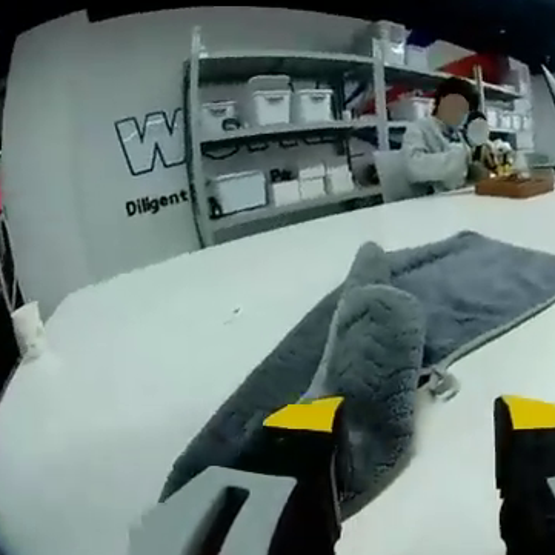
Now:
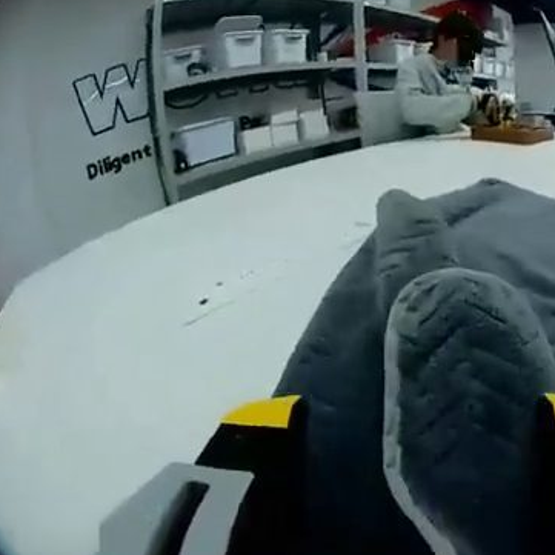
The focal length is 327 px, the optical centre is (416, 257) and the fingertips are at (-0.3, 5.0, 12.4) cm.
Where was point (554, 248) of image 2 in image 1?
[486, 280]
